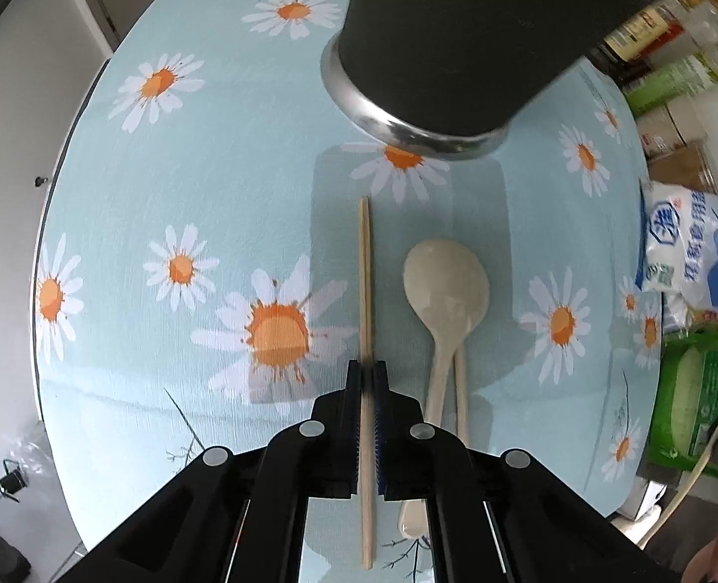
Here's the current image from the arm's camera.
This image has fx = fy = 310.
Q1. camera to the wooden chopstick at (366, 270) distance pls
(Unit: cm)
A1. 13.4

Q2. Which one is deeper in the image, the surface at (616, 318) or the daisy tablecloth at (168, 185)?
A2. surface at (616, 318)

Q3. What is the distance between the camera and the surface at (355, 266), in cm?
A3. 13.3

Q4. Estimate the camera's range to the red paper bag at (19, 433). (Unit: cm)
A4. not visible

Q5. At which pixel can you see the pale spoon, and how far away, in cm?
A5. (447, 285), 13.0 cm

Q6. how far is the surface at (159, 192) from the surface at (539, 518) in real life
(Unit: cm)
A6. 18.0

